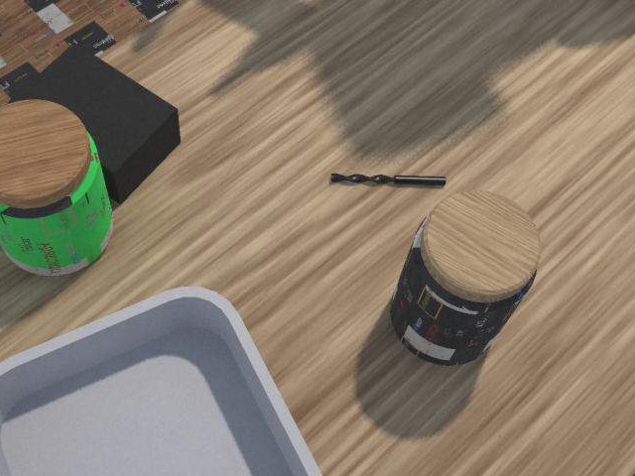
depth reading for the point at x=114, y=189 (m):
0.65
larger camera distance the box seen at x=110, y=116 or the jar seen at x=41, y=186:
box
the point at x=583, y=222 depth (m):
0.69
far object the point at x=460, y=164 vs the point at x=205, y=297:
point at x=460, y=164
